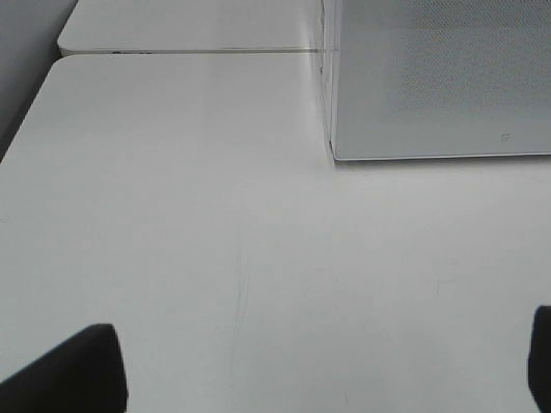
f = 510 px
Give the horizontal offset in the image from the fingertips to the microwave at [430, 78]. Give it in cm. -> Right by 9.7 cm
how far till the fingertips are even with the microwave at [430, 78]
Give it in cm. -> 38.7 cm
